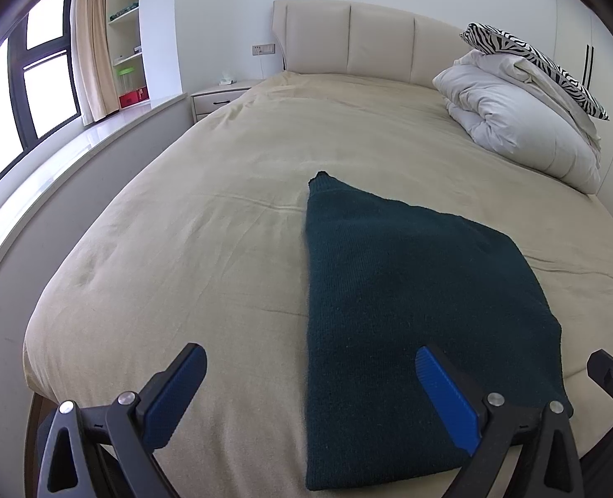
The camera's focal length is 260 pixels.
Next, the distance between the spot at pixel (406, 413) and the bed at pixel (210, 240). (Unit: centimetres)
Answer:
My estimate is 23.2 cm.
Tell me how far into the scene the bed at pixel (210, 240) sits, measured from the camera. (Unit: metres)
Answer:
0.248 m, roughly.
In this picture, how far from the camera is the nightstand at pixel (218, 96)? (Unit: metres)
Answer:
The camera is 1.469 m from the nightstand at pixel (218, 96).
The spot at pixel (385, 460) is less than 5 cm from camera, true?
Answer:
No
